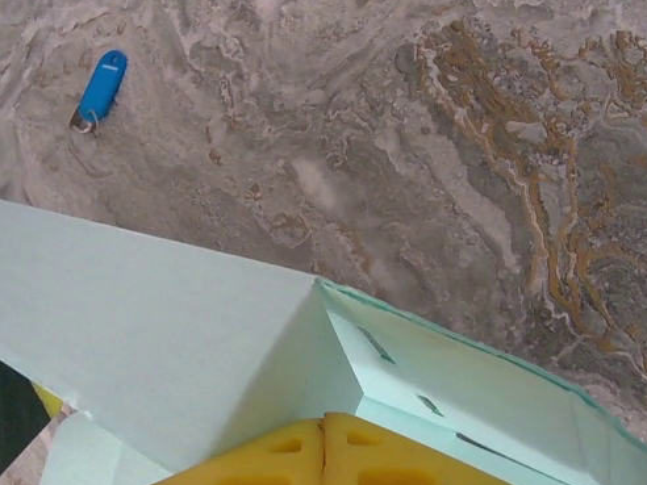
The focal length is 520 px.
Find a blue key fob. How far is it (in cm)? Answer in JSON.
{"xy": [103, 87], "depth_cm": 32.0}
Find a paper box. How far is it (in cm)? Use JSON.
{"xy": [158, 326], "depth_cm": 9.8}
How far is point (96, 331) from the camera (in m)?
0.103
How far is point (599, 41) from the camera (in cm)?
20.1
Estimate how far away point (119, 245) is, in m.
0.119
